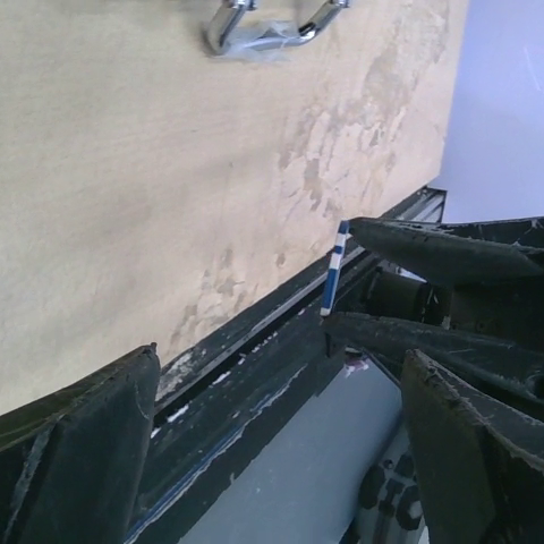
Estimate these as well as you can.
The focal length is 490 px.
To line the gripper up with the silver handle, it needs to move 9 mm to the right.
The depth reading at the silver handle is 320 mm.
